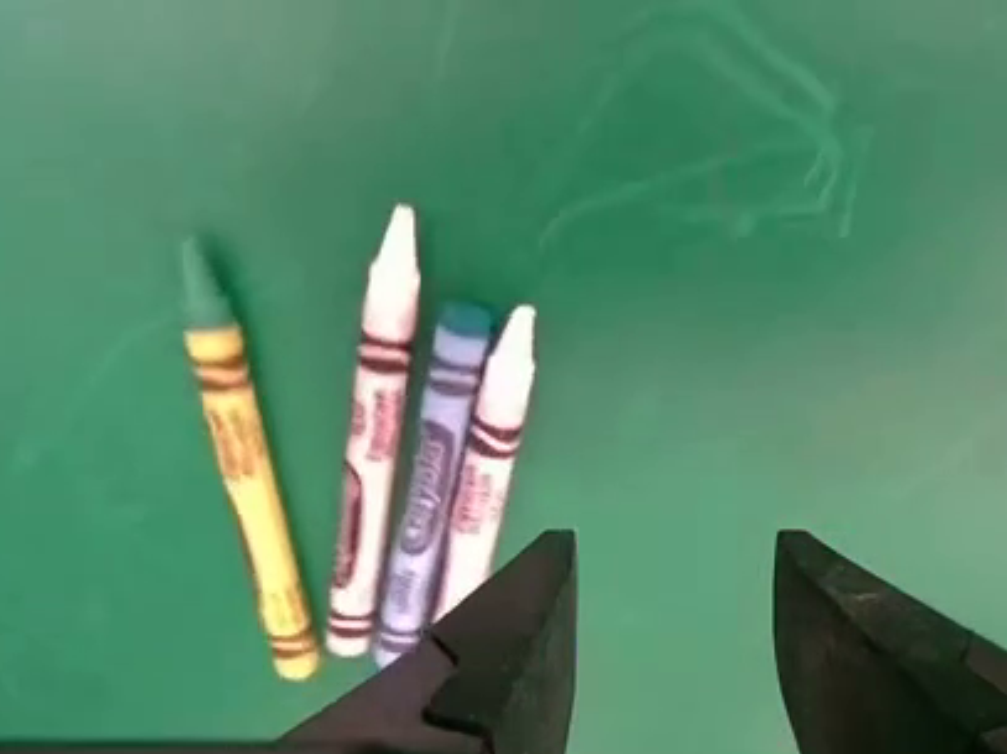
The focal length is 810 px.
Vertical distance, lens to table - 127 mm.
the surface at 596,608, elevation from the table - 0 mm.
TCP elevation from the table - 39 mm.
